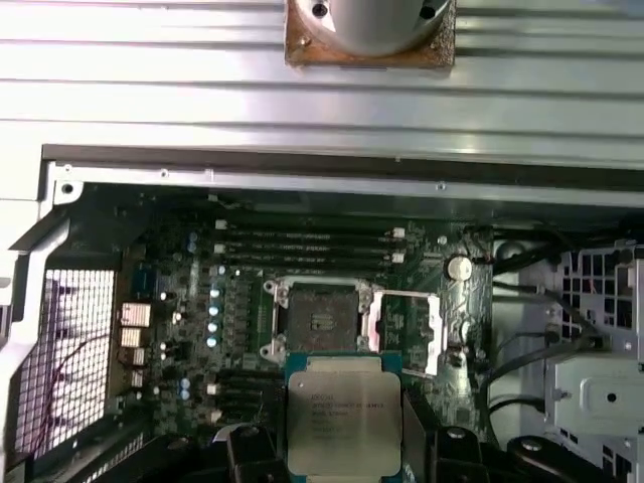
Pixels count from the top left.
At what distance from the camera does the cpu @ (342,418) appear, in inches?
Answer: 5.9
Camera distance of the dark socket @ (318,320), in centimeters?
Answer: 33.8
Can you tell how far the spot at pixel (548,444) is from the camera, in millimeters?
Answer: 105
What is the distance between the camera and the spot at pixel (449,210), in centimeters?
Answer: 28.1
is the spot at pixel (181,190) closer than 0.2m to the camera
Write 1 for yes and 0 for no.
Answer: 0
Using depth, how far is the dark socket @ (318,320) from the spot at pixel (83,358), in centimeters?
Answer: 17.5
